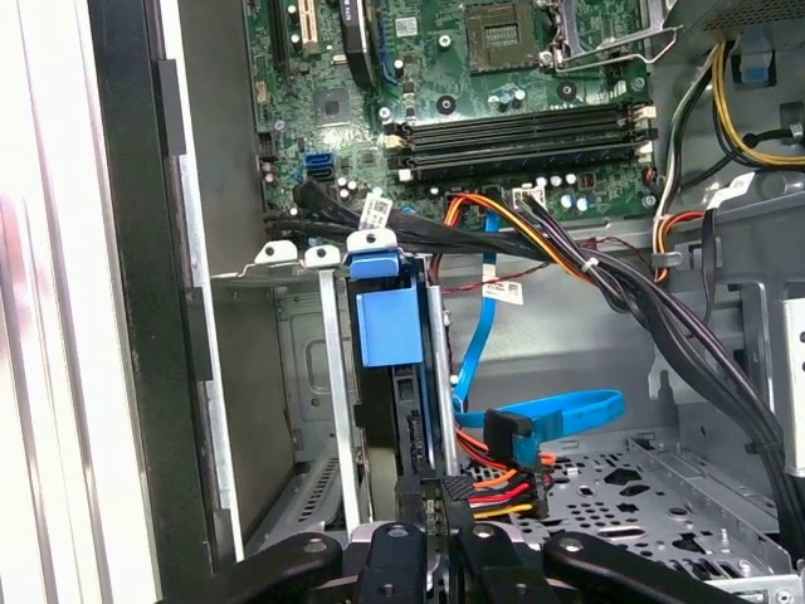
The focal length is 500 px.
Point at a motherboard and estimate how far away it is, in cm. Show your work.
Position in the image: (420, 101)
Opposite edges: (255, 110), (653, 110)
Size in pixels = 653 - 255 = 398 px
Real size ≈ 24.1 cm
Distance from the camera = focal length * real size / size in pixels = 500 * 24.1 / 398 = 30.3 cm
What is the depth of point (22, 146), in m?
0.345
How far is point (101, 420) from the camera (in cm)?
34.8
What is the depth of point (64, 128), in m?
0.342
